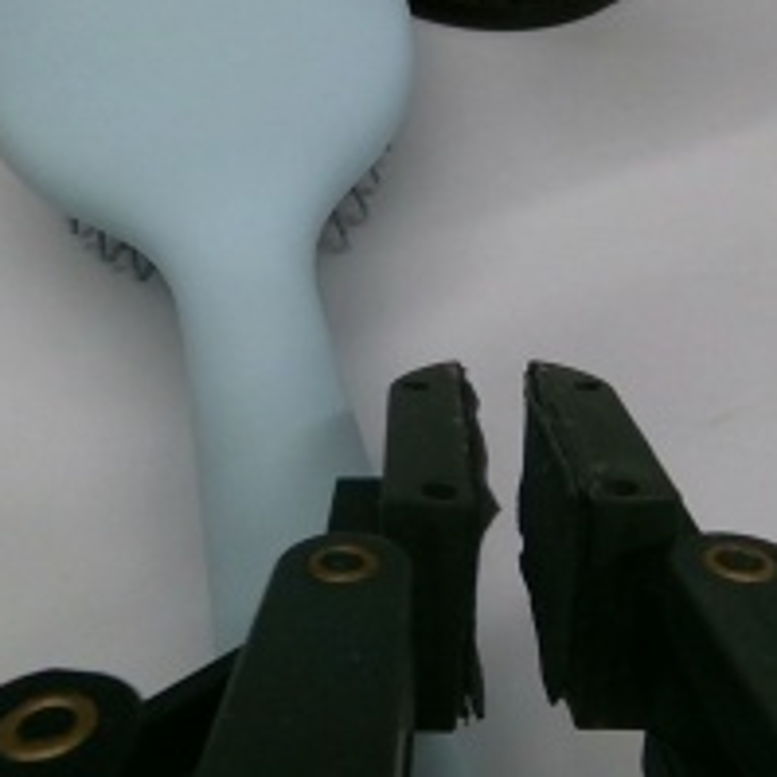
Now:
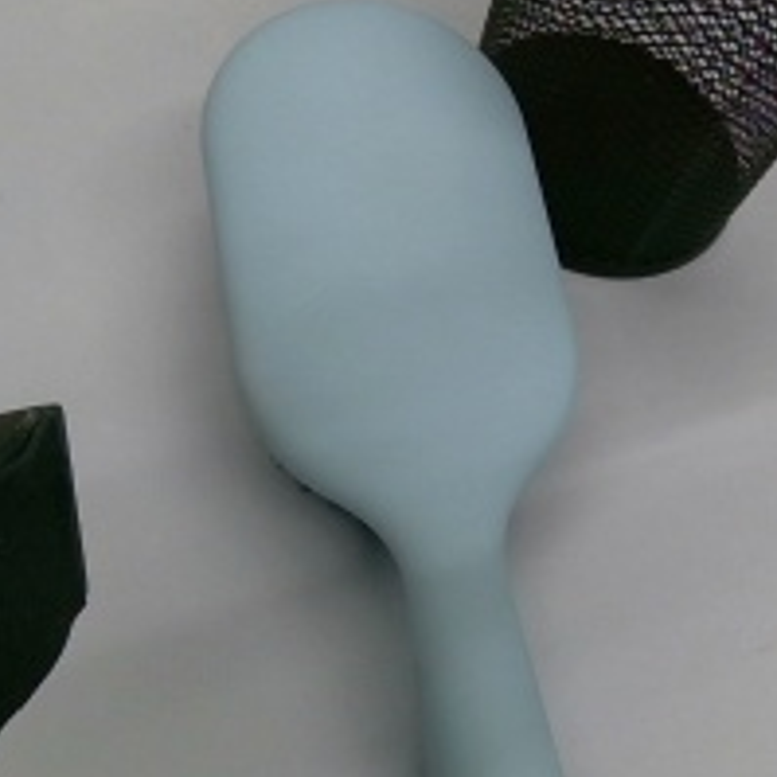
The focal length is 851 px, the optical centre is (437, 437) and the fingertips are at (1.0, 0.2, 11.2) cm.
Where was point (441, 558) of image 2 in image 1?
[218, 267]
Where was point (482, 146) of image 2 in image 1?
out of view
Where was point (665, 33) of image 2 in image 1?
out of view
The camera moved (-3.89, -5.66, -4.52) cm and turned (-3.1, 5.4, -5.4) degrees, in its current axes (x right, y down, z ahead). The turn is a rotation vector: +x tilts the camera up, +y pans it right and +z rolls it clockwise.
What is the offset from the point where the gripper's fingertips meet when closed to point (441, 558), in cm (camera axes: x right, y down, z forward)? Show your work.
In image 1: (218, 267)
Lens distortion: small
Without the rotation = (218, 267) rotated by (3.1, -5.4, 5.4) degrees = (147, 188)
Shift in y = 188 - 558 = -370 px
Pixels from centre = 188 - 437 = -249 px
Depth = (focal length * move down - pixels from centre * move ahead) / shift = (851 * (-5.66) - (-249) * (-4.52)) / (-370) = (-4816.66 - 1125.48) / (-370) = -5942.14 / (-370) = 16.1 cm
Right of the camera = (x - centre x) * depth / focal length = (441 - 437) * 16.1 / 851 = 0.1 cm
Down from the camera = (y - centre y) * depth / focal length = (558 - 437) * 16.1 / 851 = 2.3 cm
Offset = (right, down, depth) - fingertips = (0.1, 2.3, 16.1) - (1.0, 0.2, 11.2) = (-0.9, 2.1, 4.9) cm
Between the fingers? no
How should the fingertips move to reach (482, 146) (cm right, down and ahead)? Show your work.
In image 1: out of view, so can't triangulate
Depth by eye: about 18.2 cm
Right of the camera = (x - centre x) * depth / focal length = (482 - 437) * 18.2 / 851 = 1.0 cm
Down from the camera = (y - centre y) * depth / focal length = (146 - 437) * 18.2 / 851 = -6.2 cm
Offset = (right, down, depth) - fingertips = (1.0, -6.2, 18.2) - (1.0, 0.2, 11.2) = (0.0, -6.4, 7.0) cm
Between the fingers? no
